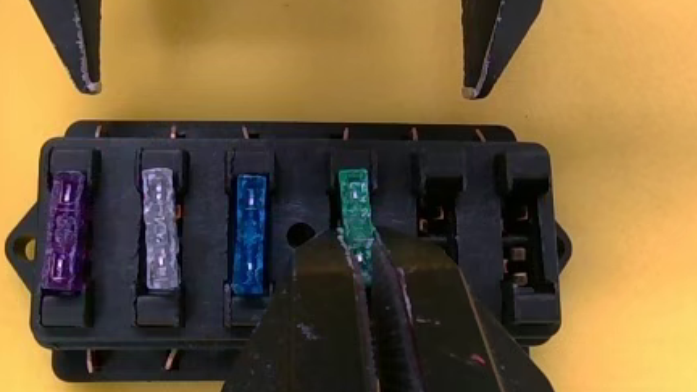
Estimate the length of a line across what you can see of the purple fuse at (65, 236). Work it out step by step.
Physical size ~ 2.1 cm
Endpoints: (62, 292), (70, 171)
Size in pixels = sqrt((70 - 62)**2 + (292 - 171)**2) = 121 px
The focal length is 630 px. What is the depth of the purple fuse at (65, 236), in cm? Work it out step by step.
Distance from the camera = focal length * physical size / size in pixels = 630 * 2.1 / 121 = 10.9 cm
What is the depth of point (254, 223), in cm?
10.9
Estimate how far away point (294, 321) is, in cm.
6.8
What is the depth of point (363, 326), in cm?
6.9
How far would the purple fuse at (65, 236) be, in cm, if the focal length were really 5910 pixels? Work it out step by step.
Distance from the camera = focal length * physical size / size in pixels = 5910 * 2.1 / 121 = 102.6 cm
